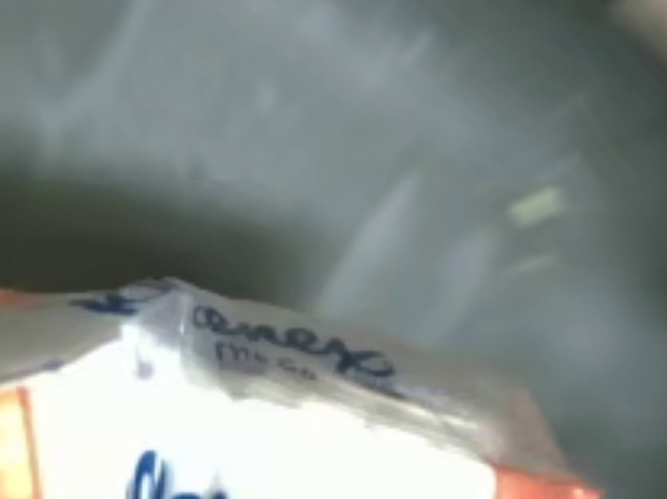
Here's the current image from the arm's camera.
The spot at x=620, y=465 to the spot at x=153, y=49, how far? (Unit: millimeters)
75 mm.
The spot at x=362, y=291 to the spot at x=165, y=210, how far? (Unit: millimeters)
26 mm.
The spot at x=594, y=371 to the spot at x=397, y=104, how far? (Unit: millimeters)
41 mm.
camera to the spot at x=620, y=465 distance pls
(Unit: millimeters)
133 mm.
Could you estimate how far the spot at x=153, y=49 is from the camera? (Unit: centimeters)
11.5 cm.
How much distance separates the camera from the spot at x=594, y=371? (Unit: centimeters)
13.3 cm.
